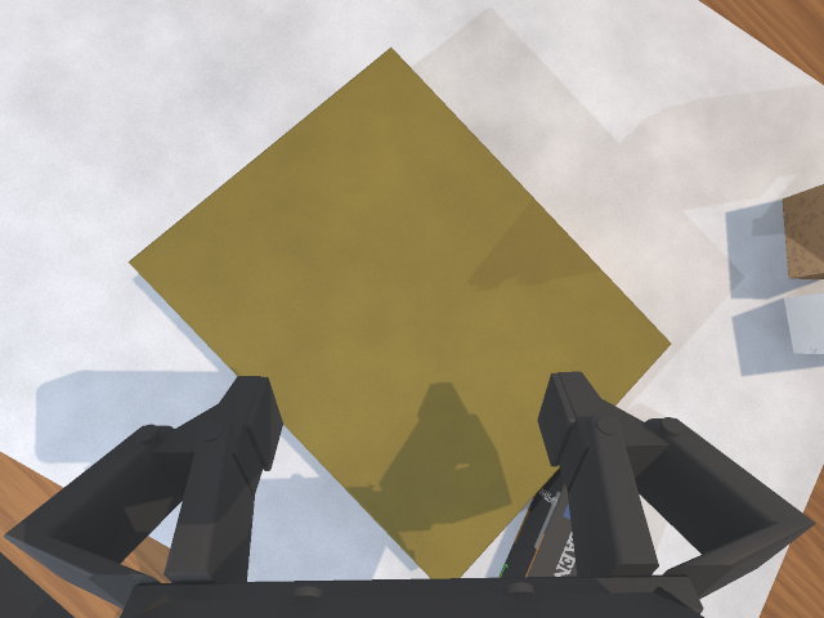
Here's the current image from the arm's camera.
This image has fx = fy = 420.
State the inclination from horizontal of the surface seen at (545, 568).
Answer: 0 degrees.
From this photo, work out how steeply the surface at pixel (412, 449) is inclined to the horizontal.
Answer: 0 degrees.
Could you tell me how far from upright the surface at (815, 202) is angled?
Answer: 0 degrees.
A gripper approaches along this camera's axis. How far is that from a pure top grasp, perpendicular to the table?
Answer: 8 degrees.
